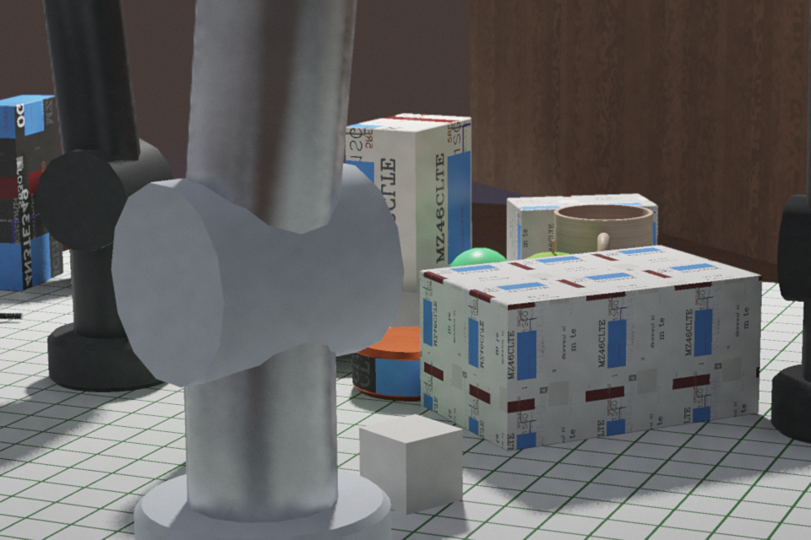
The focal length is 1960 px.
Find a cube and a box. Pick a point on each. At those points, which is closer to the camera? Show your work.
Cube: pixel (413, 461), depth ≈ 110.4 cm
Box: pixel (589, 344), depth ≈ 123.8 cm
Comparison: 110.4 < 123.8
Closer: cube
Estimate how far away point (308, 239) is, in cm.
96.2
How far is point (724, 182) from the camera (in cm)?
543.3
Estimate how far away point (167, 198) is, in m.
0.95
